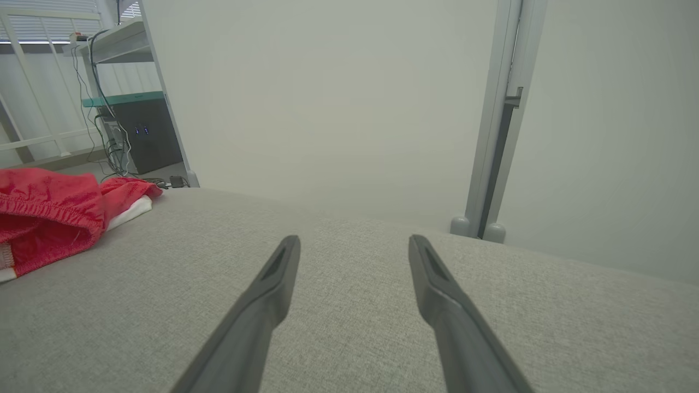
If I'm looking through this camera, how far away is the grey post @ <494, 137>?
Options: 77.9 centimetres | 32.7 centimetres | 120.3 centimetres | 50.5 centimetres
50.5 centimetres
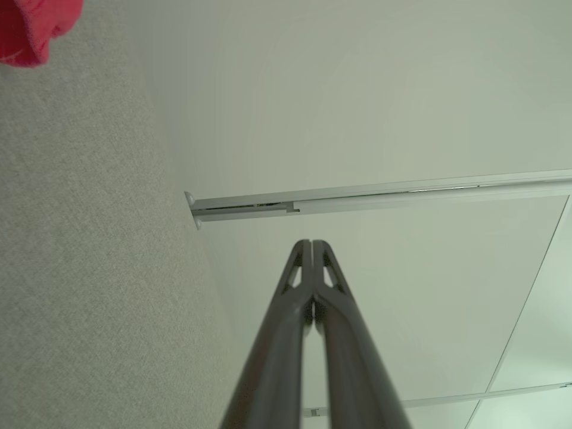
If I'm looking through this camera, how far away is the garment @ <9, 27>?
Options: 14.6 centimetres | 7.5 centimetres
14.6 centimetres
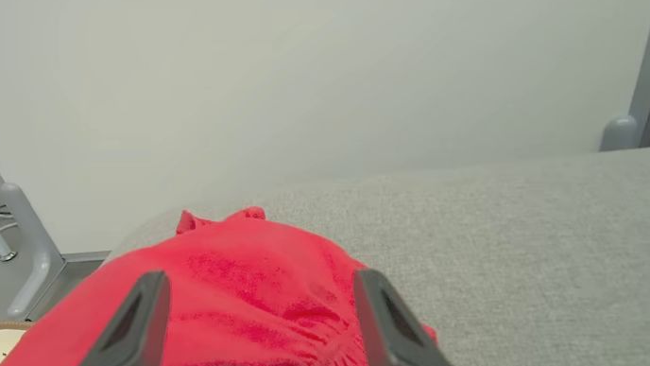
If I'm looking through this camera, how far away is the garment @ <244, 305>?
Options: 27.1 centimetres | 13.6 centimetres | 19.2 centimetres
13.6 centimetres
